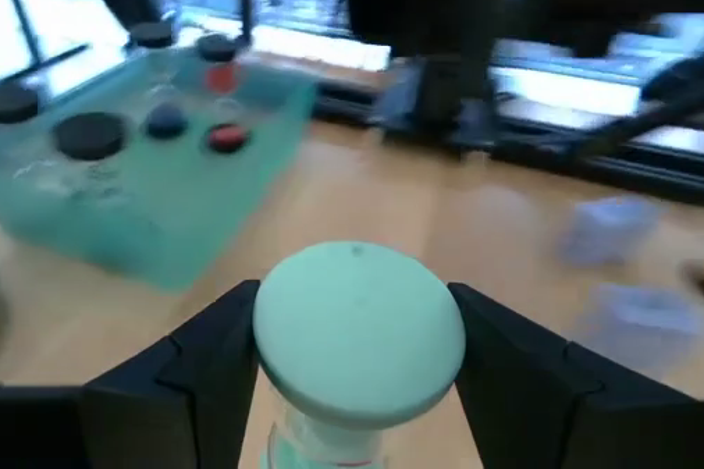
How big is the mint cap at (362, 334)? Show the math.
Real size ≈ 4.2 cm
Edges: (255, 334), (464, 334)
Size in the image = 464 - 255 = 209 px
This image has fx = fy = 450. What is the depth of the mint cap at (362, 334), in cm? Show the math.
Depth = focal length · real size / size in the image = 450 · 4.2 / 209 = 9.0 cm
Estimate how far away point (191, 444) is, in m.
0.06
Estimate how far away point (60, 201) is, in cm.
28.5
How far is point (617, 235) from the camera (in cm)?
32.7
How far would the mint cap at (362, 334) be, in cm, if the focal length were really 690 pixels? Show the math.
Depth = focal length · real size / size in the image = 690 · 4.2 / 209 = 13.9 cm
